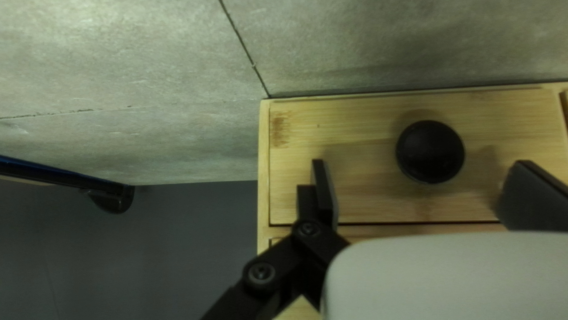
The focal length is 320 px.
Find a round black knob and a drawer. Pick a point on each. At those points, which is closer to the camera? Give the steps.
Round black knob: pixel (430, 151), depth ≈ 16.0 cm
Drawer: pixel (342, 129), depth ≈ 18.2 cm
Depths: 16.0 < 18.2
Answer: round black knob
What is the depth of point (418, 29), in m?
0.134
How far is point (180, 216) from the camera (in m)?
0.565
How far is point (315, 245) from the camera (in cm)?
9.9
